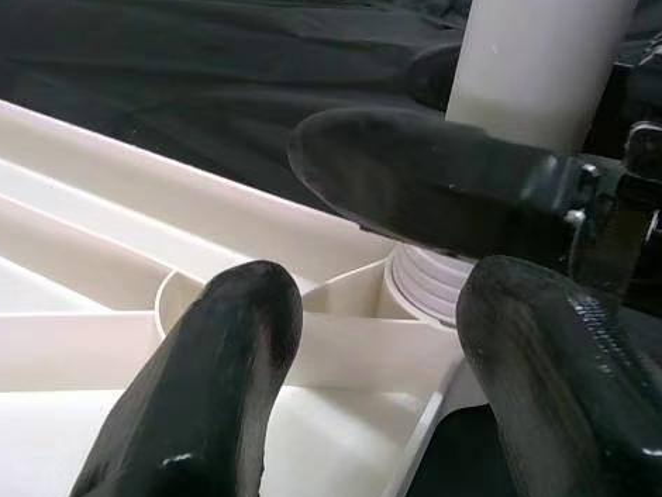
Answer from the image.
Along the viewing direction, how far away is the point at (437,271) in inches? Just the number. 6.0
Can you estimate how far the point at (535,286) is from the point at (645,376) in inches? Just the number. 0.8
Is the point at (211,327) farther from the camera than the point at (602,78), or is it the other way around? point at (602,78)
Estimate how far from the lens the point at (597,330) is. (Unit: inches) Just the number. 2.6
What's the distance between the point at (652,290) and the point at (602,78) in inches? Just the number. 1.9
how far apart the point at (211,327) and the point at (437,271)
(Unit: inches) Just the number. 3.7
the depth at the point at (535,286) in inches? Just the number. 3.1
